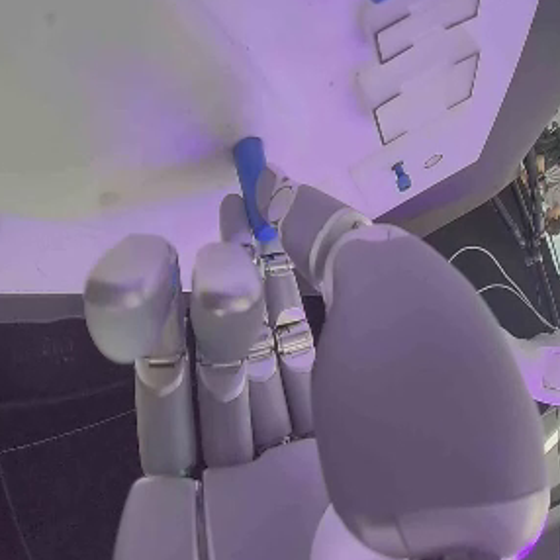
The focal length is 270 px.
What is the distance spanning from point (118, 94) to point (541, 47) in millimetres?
288

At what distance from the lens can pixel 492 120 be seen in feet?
0.657

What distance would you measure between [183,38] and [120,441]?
80.2 cm

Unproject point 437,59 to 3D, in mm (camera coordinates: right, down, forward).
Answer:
(76, -93, 102)

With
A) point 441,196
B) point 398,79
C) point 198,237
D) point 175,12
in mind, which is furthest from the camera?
point 441,196

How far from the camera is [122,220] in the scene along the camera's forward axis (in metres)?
0.160

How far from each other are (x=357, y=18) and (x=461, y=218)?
0.767m

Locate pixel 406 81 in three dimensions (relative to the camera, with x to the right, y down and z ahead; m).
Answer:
(0.062, -0.085, 0.113)

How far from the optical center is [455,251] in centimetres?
68.0

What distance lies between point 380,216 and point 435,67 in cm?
24.8

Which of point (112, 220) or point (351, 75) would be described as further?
point (112, 220)

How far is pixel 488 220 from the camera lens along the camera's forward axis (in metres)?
0.624

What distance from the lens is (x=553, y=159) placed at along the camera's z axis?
4.947ft

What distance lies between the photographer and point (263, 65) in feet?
0.349

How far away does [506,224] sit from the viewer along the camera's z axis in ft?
1.941

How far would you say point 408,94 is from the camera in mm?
120

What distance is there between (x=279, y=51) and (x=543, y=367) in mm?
557

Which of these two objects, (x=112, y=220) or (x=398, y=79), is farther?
(x=112, y=220)

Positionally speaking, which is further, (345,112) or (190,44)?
(345,112)

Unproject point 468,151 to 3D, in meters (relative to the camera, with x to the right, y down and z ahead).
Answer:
(0.223, -0.129, 0.252)

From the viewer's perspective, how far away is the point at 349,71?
121mm

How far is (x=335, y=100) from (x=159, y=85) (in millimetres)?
94

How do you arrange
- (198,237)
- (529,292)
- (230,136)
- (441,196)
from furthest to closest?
1. (529,292)
2. (441,196)
3. (198,237)
4. (230,136)
